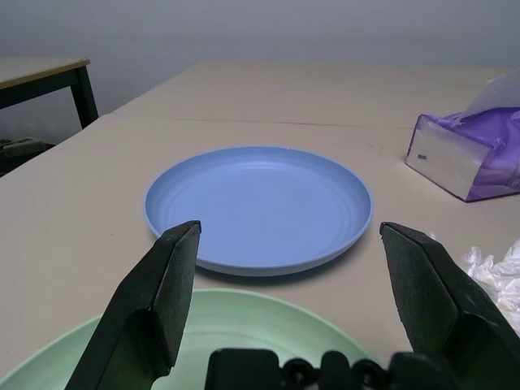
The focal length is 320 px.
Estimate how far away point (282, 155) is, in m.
0.34
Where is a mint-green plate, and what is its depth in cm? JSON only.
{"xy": [226, 317], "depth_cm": 18.7}
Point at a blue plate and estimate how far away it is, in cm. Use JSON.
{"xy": [279, 210], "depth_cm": 27.8}
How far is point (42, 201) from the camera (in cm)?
30.2
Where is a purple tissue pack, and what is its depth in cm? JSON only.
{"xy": [466, 150], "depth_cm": 29.1}
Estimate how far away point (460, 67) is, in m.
0.93
